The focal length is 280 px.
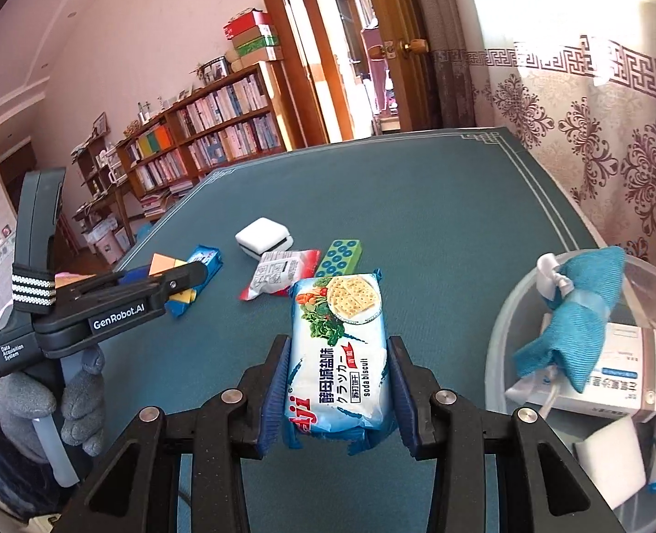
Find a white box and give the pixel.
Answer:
[613,380]

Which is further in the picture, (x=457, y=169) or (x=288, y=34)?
(x=288, y=34)

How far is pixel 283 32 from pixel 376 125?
2.196 meters

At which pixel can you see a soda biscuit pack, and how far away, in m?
(341,348), 0.108 m

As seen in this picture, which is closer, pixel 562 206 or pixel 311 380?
pixel 311 380

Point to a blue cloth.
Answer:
[581, 316]

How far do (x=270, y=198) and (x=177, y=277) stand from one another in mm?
312

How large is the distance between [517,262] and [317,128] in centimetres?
158.4

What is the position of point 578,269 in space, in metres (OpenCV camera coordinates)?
(0.153, 0.002, 0.123)

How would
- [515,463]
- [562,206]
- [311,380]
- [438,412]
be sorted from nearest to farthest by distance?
[515,463] < [438,412] < [311,380] < [562,206]

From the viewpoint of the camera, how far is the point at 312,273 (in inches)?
10.95

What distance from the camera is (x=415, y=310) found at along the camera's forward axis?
8.59 inches

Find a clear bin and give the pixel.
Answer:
[502,325]

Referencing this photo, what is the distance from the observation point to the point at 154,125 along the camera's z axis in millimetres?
1643

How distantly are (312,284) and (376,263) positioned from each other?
0.498 ft

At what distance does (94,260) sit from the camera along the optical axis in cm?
265.7

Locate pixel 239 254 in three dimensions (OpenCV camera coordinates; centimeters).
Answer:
(-11.6, -1.6, 35.9)

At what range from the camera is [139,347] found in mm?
273

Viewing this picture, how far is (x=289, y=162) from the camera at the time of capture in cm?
59.1

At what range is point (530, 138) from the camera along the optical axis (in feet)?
1.218

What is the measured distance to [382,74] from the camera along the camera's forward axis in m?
2.313
